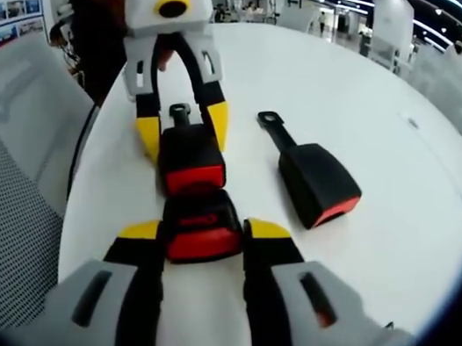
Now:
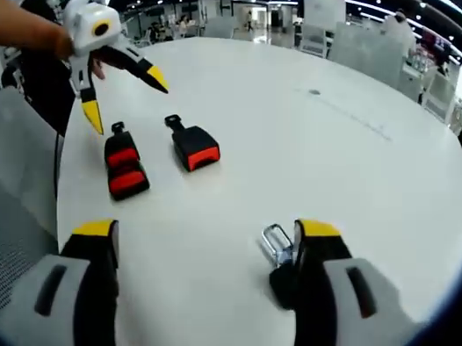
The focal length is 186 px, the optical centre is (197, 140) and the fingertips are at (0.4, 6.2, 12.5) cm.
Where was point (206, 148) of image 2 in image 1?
[349, 197]
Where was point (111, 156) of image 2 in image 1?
[172, 172]
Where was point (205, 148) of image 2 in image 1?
[346, 197]
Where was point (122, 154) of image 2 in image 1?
[194, 174]
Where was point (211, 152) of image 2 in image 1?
[352, 203]
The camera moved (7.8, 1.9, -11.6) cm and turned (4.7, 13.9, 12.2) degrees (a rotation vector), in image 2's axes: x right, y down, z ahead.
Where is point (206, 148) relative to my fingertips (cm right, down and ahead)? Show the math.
Same point in image 1: (349, 197)
Lens distortion: too large to triangulate
Estimated depth ≈ 23.4 cm
Right of the camera = (x - centre x) * depth / focal length = (206 - 197) * 23.4 / 186 = 1.1 cm
Down from the camera = (y - centre y) * depth / focal length = (148 - 140) * 23.4 / 186 = 1.0 cm
Offset = (right, down, depth) - fingertips = (1.1, 1.0, 23.4) - (0.4, 6.2, 12.5) = (0.7, -5.2, 10.9) cm
Is that point where the fingertips would close? no
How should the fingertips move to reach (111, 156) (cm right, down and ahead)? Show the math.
Same point in image 1: (172, 172)
Lens distortion: small
Corrected for the turn = (172, 172) rotated by (-4.7, -13.9, -12.2) degrees = (133, 200)
Disparity in y = 200 - 156 = 44 px
Pixels from centre = 200 - 140 = 60 px
Depth = (focal length * move down - pixels from centre * move ahead) / disparity = (186 * 1.9 - 60 * (-11.6)) / 44 = (353.4 - (-696)) / 44 = 1049.4 / 44 = 23.9 cm
Right of the camera ≈ -12.1 cm
Down from the camera ≈ 2.3 cm
Offset = (right, down, depth) - fingertips = (-12.1, 2.3, 23.9) - (0.4, 6.2, 12.5) = (-12.5, -3.9, 11.4) cm
Is that point where the fingertips would close? no
